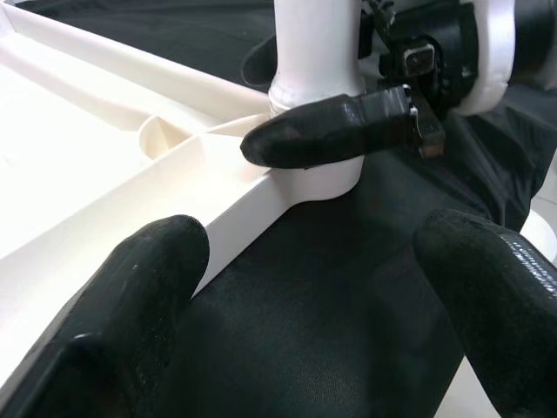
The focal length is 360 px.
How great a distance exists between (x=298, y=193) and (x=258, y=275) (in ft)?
0.166

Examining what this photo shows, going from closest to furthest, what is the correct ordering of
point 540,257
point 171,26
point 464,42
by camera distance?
point 540,257 < point 464,42 < point 171,26

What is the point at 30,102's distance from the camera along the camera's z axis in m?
0.275

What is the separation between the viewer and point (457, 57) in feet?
0.442

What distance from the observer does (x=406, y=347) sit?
138mm

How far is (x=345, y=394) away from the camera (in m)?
0.127

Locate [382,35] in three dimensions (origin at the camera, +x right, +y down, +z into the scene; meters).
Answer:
(0.041, -0.072, 0.144)

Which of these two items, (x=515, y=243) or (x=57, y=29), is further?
(x=57, y=29)

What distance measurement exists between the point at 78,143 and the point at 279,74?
153 millimetres

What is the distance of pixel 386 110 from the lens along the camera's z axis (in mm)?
134

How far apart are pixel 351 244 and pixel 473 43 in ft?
0.323

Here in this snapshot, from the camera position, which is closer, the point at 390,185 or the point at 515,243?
the point at 515,243

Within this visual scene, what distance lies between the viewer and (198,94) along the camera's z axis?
0.749ft

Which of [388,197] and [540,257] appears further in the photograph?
[388,197]

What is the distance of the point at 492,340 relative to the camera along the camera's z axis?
6.7 centimetres

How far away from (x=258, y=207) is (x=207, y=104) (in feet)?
0.319

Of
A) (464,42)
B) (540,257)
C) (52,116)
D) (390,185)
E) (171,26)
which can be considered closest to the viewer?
(540,257)

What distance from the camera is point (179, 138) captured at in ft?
0.667

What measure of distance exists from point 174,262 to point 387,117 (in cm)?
9.7

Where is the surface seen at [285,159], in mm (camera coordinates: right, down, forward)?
(1, -21, 149)

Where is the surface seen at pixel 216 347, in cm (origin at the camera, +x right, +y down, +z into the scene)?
(-2.6, 5.5, 14.2)

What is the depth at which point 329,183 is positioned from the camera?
185 millimetres
